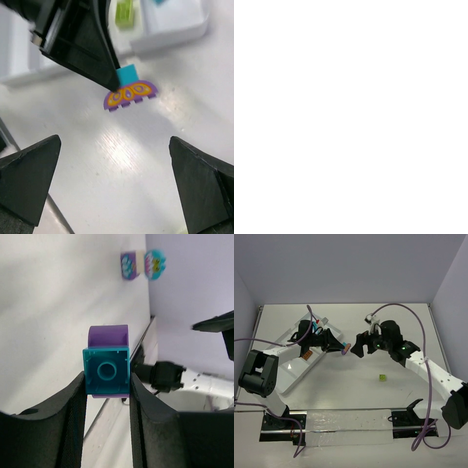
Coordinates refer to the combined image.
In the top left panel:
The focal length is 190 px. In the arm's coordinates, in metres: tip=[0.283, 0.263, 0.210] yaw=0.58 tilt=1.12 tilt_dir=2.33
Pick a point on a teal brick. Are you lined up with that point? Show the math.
Teal brick: pixel (128, 75)
Where the gripper would land if it went straight down: (157, 149)
Gap right in the image ≈ -0.001 m
Gap up in the image ≈ 0.071 m
Image right, in the arm's axes = (cos(yaw), sin(yaw)) = (cos(0.58), sin(0.58)) = (0.836, 0.548)
Image up, in the arm's axes = (-sin(yaw), cos(yaw)) = (-0.548, 0.836)
Move = gap right × image right + gap up × image up = -0.001 × (0.836, 0.548) + 0.071 × (-0.548, 0.836) = (-0.040, 0.059) m
New position = tip + move = (0.283, 0.263) + (-0.040, 0.059) = (0.243, 0.322) m
Distance to move = √((-0.040)² + 0.059²) = 0.071 m
Lined up (within 0.02 m)? 0.071 ≥ 0.02, so no
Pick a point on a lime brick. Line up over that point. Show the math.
Lime brick: pixel (124, 13)
Where the gripper would land if it went straight down: (157, 149)
Gap right in the image ≈ -0.049 m
Gap up in the image ≈ 0.258 m
Image right, in the arm's axes = (cos(yaw), sin(yaw)) = (cos(0.58), sin(0.58)) = (0.836, 0.548)
Image up, in the arm's axes = (-sin(yaw), cos(yaw)) = (-0.548, 0.836)
Move = gap right × image right + gap up × image up = -0.049 × (0.836, 0.548) + 0.258 × (-0.548, 0.836) = (-0.182, 0.189) m
New position = tip + move = (0.283, 0.263) + (-0.182, 0.189) = (0.101, 0.452) m
Distance to move = √((-0.182)² + 0.189²) = 0.262 m
Lined up before moving (within 0.02 m)? 0.262 ≥ 0.02, so no
